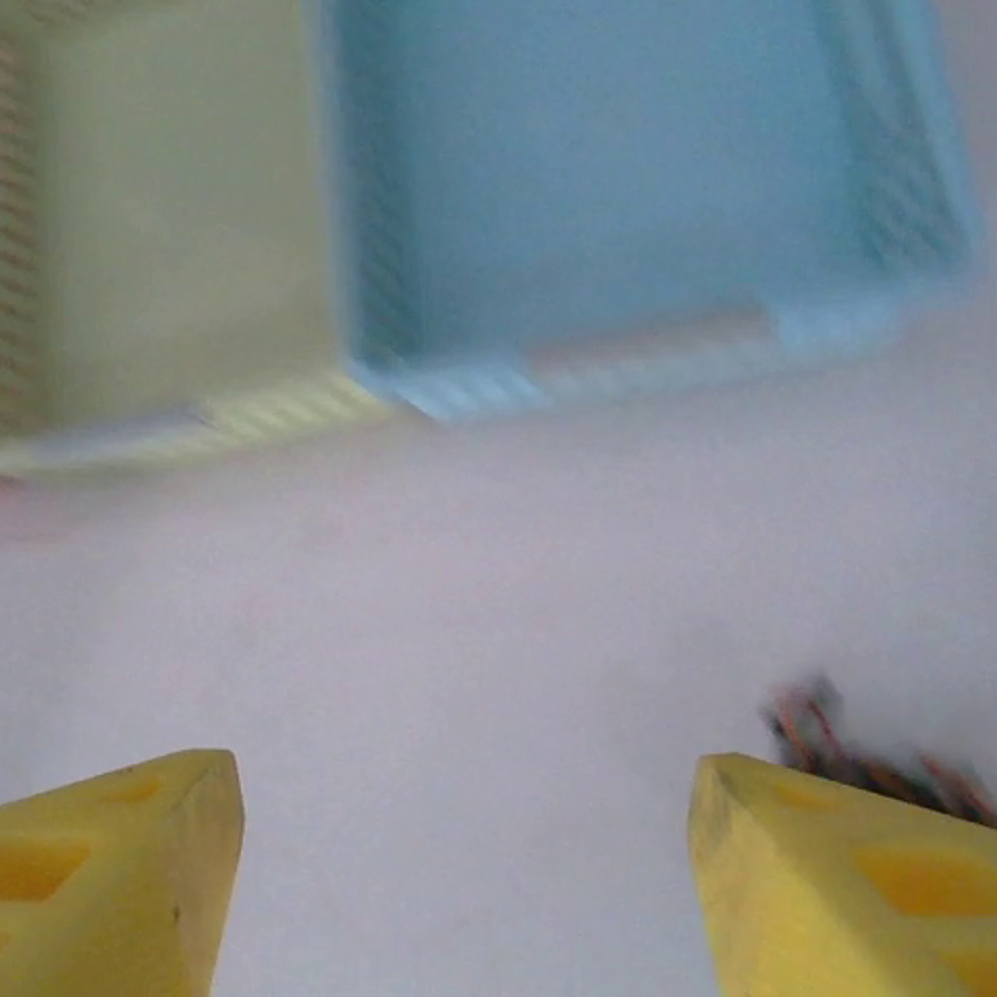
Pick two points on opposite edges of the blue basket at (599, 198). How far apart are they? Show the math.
Physical size: about 20.8 cm
Opposite edges: (340, 215), (964, 157)
Size in pixels = sqrt((964 - 340)^2 + (215 - 157)^2) = 627 px
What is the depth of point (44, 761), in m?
0.399
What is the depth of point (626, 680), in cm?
32.9
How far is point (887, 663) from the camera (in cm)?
30.4
